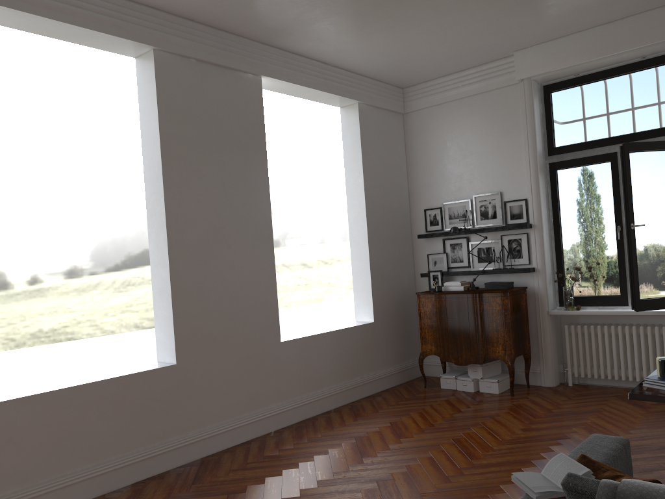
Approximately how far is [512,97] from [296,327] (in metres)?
13.3

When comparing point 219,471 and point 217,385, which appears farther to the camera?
point 217,385

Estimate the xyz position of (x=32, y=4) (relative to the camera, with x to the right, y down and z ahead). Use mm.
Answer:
(-2214, -1895, 4244)

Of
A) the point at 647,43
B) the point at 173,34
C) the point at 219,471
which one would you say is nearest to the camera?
the point at 219,471

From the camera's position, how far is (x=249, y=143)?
5842mm

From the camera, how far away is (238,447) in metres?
5.41

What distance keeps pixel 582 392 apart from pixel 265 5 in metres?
5.24

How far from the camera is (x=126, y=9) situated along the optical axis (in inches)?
190

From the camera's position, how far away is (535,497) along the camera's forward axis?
7.63 feet

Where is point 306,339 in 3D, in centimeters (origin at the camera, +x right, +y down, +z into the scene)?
(-29, 85, 631)

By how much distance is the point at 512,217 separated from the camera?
7.04 metres

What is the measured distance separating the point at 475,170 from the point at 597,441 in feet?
16.0

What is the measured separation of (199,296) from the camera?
5.28 m

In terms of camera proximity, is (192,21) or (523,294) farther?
(523,294)

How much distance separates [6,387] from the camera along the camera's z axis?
1178 centimetres

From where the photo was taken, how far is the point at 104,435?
453cm

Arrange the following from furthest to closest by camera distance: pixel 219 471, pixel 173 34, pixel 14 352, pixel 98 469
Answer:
pixel 14 352, pixel 173 34, pixel 219 471, pixel 98 469

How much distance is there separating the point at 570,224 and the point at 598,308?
1036 millimetres

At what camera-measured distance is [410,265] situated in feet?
26.1

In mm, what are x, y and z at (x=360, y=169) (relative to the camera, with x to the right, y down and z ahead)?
(349, -1166, 7286)

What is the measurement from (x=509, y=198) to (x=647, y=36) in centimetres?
220

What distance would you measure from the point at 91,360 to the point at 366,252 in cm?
1032

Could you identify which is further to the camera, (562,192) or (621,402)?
(562,192)
